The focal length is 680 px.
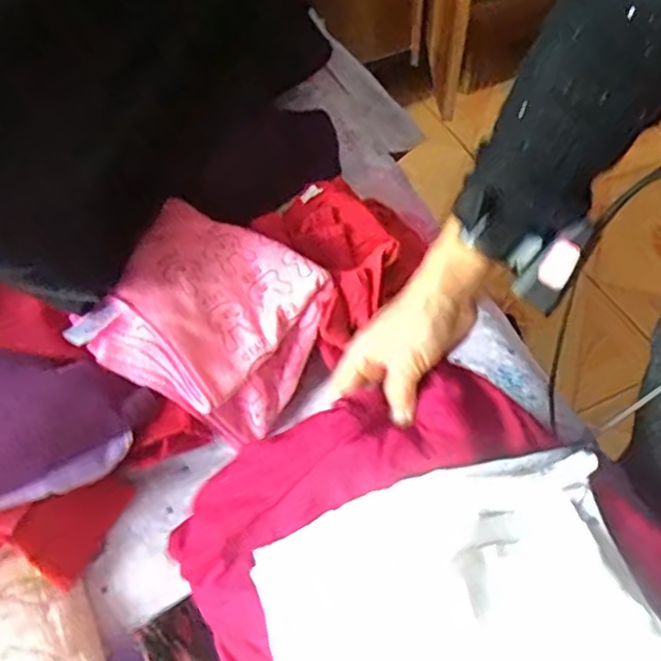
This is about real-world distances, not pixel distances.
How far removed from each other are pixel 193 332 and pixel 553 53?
335 mm

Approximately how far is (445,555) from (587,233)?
238mm

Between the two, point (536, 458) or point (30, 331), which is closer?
point (536, 458)

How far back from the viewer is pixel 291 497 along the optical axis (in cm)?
48.8

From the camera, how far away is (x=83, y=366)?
1.806ft

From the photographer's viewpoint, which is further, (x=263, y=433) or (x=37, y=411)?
(x=263, y=433)

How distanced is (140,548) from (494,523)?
0.943 feet

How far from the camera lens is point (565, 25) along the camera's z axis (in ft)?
1.313

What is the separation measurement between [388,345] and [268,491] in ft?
0.449

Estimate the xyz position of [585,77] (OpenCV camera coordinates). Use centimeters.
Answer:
(15.0, -14.9, 39.9)

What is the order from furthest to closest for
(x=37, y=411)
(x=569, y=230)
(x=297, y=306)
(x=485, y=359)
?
1. (x=485, y=359)
2. (x=297, y=306)
3. (x=37, y=411)
4. (x=569, y=230)

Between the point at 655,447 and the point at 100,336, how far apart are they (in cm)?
48.2

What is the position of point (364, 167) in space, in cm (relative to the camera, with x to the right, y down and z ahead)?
(4.3, -20.4, 84.6)

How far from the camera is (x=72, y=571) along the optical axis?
1.703 feet

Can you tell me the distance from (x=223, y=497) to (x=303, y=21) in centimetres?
58.6

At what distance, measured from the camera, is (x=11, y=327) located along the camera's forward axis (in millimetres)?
563

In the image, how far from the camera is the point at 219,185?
78.8 centimetres

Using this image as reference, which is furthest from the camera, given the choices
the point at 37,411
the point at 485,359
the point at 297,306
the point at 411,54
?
the point at 411,54

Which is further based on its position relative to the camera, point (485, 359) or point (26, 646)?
point (485, 359)

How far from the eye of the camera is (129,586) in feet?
1.758

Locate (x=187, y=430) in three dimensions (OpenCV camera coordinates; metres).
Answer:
(-0.120, 0.084, 0.570)

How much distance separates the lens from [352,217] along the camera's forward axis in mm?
698

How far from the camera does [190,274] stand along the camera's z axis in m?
0.596
